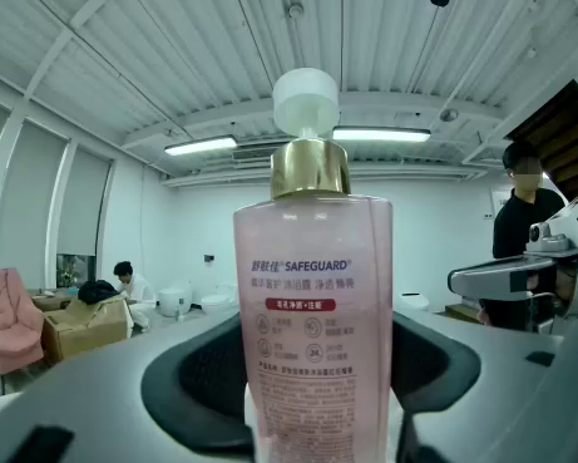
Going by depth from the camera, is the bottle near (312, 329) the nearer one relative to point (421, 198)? yes
